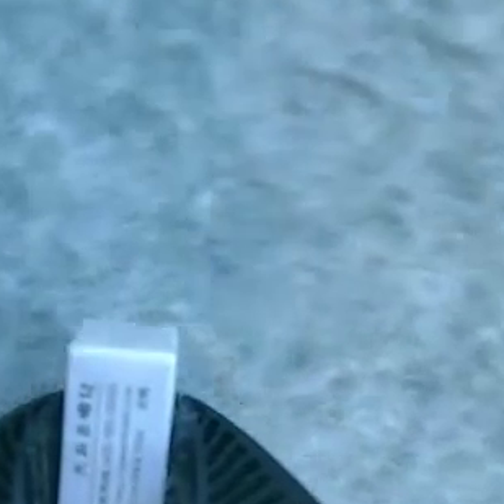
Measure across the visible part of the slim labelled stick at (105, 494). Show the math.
True size ≈ 1.7 cm
Opposite edges: (59, 491), (163, 499)
Size in pixels = sqrt((163 - 59)^2 + (499 - 491)^2) = 104 px
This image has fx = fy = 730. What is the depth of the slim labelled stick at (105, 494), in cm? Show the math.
Distance from the camera = focal length * true size / size in pixels = 730 * 1.7 / 104 = 11.9 cm
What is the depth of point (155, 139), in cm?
13.7
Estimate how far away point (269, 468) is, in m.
0.107
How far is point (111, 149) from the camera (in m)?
0.138
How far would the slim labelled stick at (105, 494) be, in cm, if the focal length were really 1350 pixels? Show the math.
Distance from the camera = focal length * true size / size in pixels = 1350 * 1.7 / 104 = 22.1 cm
